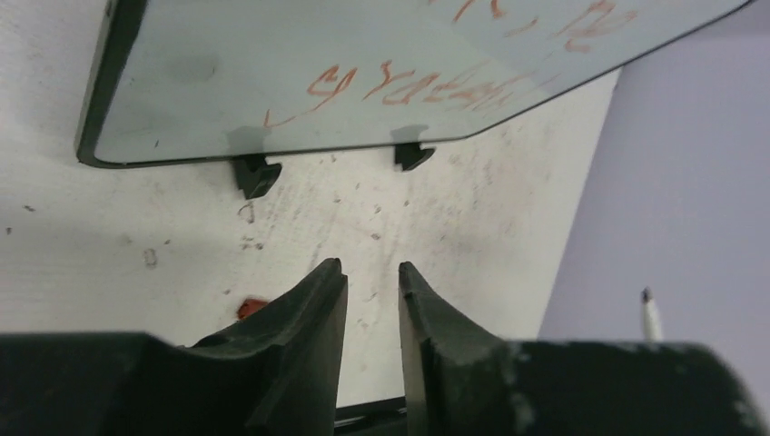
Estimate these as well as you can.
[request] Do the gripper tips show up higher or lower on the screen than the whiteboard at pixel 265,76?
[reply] In the picture, the gripper tips appear lower than the whiteboard at pixel 265,76.
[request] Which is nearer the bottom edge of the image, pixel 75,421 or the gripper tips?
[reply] Pixel 75,421 is nearer the bottom of the image than the gripper tips.
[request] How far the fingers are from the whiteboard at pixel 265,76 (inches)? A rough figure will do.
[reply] Around 3 inches to the whiteboard at pixel 265,76.
